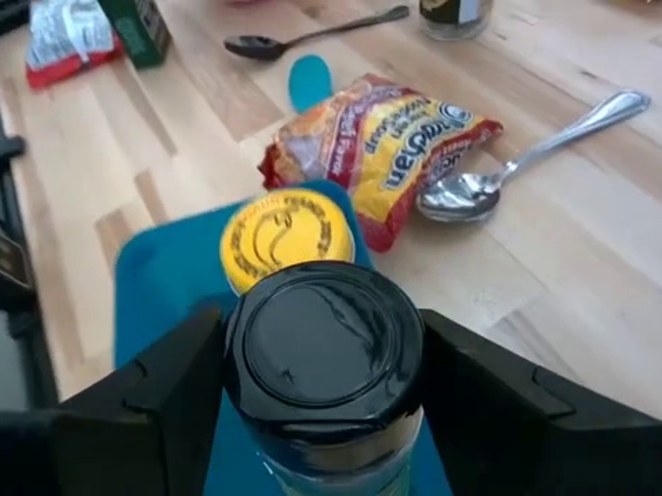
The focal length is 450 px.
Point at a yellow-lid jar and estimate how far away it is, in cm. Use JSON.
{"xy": [286, 232], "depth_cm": 16.2}
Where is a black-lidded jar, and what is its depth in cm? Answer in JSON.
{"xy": [323, 378], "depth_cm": 8.6}
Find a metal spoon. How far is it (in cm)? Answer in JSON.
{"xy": [461, 200], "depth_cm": 26.6}
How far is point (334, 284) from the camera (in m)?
0.10
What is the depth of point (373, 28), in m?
0.41
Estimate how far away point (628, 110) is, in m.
0.29
